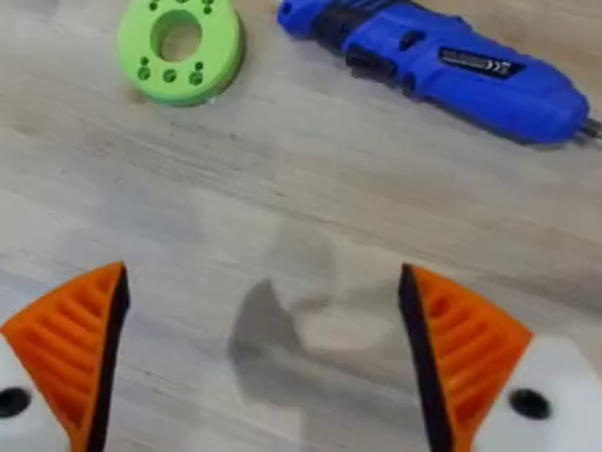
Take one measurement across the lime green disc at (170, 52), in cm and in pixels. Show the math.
Physical span ≈ 8.7 cm
Endpoints: (119, 52), (240, 52)
Span in the image = 240 - 119 = 121 px
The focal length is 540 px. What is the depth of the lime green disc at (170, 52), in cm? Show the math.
Depth = focal length · physical span / span in the image = 540 · 8.7 / 121 = 38.8 cm
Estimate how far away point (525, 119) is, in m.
0.330
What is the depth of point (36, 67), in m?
0.415
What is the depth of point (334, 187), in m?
0.379
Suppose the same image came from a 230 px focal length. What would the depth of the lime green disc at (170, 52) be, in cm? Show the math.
Depth = focal length · physical span / span in the image = 230 · 8.7 / 121 = 16.5 cm
